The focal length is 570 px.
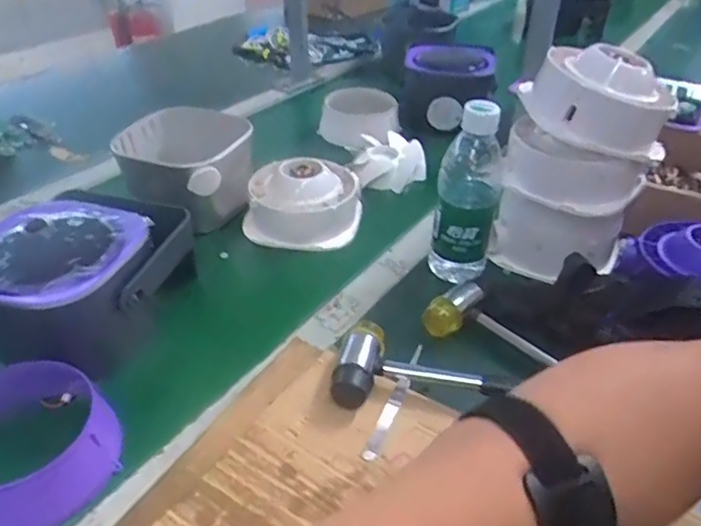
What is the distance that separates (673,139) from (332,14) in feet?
2.887

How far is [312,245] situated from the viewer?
2.159 feet

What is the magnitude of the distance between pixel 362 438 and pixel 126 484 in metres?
0.177

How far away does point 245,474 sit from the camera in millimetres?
419

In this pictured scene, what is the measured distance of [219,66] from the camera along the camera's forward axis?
1.249m

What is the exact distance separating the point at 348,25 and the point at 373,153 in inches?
26.15

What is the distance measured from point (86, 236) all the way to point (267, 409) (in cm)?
22.0

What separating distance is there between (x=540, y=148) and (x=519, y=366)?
215mm

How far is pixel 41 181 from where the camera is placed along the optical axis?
2.660 ft

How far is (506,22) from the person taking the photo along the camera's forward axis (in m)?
1.545

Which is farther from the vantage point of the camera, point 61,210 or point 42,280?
point 61,210

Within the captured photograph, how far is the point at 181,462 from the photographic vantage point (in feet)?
1.421

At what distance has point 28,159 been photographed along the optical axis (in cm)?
84.1

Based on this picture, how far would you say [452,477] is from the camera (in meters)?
0.240

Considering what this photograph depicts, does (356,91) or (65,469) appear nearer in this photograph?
(65,469)

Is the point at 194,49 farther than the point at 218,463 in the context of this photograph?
Yes

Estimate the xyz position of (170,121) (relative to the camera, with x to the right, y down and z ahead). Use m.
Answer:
(-0.225, -0.176, 0.718)

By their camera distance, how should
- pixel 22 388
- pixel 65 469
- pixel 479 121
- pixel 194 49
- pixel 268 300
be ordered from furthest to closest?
pixel 194 49 → pixel 268 300 → pixel 479 121 → pixel 22 388 → pixel 65 469

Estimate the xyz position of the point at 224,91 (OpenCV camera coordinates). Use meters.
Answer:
(-0.272, -0.370, 1.244)

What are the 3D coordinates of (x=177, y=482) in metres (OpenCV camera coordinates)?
(-0.126, 0.159, 0.417)

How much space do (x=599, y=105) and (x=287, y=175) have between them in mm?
346

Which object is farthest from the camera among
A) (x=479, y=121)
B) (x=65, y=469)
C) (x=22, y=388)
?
(x=479, y=121)

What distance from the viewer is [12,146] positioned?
849mm
